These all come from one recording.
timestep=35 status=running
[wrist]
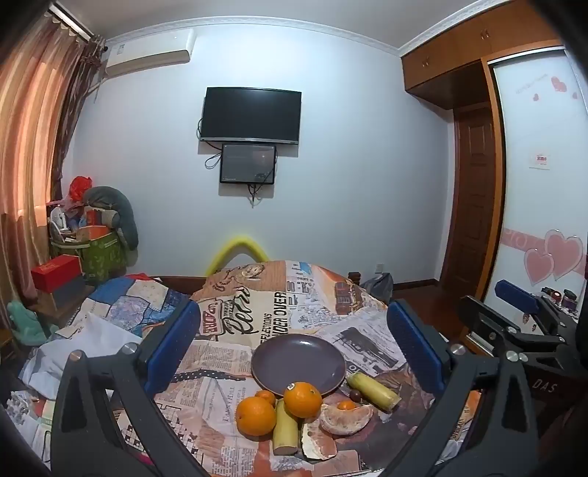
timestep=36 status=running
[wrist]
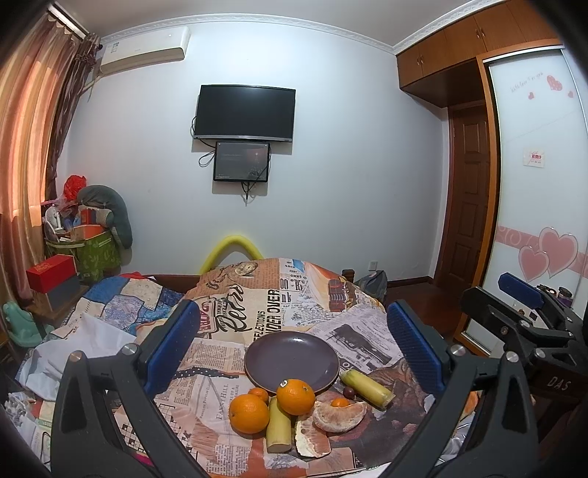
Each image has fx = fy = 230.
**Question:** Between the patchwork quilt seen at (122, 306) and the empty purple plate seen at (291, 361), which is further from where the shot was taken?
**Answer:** The patchwork quilt.

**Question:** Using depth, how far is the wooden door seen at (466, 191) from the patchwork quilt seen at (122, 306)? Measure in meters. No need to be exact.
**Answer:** 2.8 meters.

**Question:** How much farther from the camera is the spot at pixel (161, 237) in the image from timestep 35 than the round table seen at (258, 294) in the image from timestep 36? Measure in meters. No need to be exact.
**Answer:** 0.8 meters.

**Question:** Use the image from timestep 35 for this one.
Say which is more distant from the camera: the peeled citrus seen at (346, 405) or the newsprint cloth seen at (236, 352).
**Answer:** The newsprint cloth.

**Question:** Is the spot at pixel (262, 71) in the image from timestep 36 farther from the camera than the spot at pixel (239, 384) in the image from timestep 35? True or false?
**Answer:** True.

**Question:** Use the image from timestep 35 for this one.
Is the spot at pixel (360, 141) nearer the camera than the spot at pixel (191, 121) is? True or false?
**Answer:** False.

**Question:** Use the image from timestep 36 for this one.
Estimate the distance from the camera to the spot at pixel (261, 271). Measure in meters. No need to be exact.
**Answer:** 0.9 meters.

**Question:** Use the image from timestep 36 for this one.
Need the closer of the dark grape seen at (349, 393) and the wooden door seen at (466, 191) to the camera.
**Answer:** The dark grape.

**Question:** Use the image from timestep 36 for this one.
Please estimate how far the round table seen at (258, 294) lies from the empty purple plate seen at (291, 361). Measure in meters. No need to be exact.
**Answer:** 0.4 meters.

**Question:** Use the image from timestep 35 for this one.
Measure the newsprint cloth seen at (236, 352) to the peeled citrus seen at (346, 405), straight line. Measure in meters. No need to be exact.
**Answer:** 0.3 meters.

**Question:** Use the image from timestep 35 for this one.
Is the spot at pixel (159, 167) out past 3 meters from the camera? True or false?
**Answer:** False.

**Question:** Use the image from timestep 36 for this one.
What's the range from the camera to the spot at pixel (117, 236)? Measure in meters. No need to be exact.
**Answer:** 1.3 meters.

